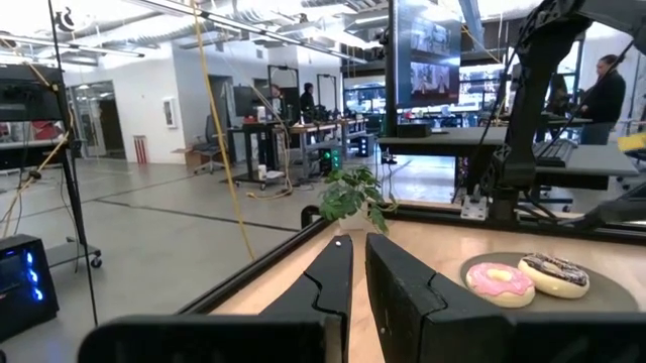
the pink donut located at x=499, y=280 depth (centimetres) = 42.4
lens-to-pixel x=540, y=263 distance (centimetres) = 44.7
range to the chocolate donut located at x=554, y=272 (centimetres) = 42.5
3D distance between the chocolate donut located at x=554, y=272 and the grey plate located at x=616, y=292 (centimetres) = 7.6
